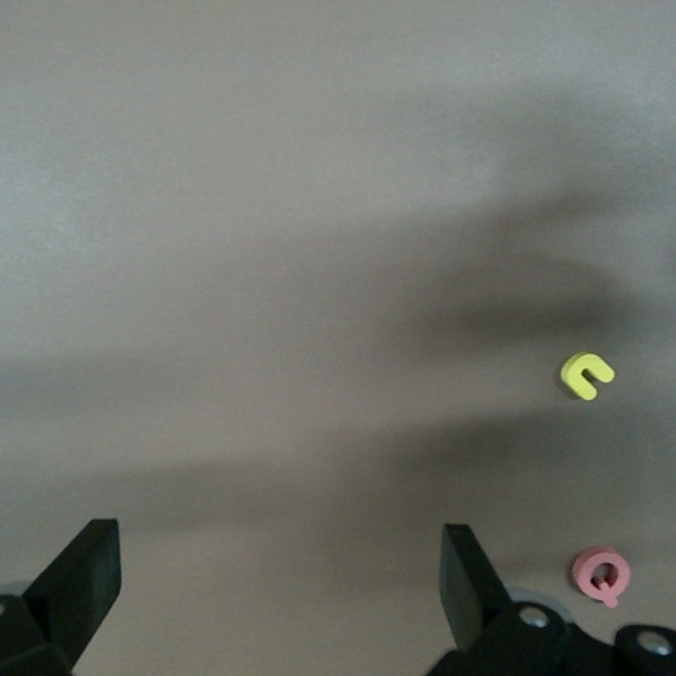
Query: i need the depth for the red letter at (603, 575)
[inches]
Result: Close to 13.4in.
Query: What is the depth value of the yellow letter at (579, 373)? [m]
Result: 0.314m or so.
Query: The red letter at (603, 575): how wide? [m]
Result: 0.036m or so.
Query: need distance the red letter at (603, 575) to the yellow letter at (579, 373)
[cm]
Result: Approximately 13.4cm.
